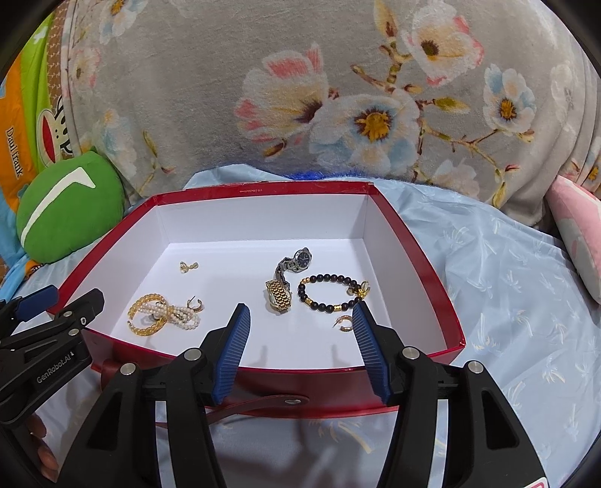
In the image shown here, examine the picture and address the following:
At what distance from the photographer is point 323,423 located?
0.141 meters

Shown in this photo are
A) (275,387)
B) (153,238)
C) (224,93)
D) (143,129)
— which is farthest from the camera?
(143,129)

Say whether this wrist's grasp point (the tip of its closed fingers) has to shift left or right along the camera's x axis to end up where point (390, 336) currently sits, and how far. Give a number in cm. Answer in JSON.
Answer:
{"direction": "right", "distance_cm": 3.4}

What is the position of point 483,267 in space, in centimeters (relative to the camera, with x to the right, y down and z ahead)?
(27.4, 2.4, 27.1)

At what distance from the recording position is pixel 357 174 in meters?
0.445

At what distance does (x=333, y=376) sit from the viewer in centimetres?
10.1

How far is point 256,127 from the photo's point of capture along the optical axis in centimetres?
39.3

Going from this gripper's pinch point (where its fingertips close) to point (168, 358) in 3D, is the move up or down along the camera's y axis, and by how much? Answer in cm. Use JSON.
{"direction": "down", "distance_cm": 2.0}

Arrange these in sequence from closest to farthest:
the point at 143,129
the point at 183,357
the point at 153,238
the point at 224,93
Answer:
the point at 183,357 < the point at 153,238 < the point at 224,93 < the point at 143,129

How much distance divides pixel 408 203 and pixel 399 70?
0.241 meters

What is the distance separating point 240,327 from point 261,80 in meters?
0.405

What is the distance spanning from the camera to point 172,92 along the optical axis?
330 millimetres

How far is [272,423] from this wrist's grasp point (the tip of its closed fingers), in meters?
0.097

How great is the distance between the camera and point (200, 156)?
439 millimetres

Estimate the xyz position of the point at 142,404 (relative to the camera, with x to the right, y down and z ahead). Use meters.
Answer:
(-0.051, 0.049, 0.049)

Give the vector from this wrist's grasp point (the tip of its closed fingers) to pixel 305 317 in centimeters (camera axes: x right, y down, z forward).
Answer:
(0.3, 3.0, 10.2)

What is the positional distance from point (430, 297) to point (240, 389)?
0.139m

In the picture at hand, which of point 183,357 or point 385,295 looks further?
point 385,295

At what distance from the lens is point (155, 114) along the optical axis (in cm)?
35.4

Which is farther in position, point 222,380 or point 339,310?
point 339,310

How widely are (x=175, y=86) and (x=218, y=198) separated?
0.283 metres

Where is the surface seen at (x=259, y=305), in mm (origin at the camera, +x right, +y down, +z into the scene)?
(-46, 58, 245)

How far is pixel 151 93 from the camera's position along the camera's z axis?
1.051 ft

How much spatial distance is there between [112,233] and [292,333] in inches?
9.62

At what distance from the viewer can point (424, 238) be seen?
326 mm

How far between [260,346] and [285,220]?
18.2cm

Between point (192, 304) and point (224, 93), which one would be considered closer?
point (192, 304)
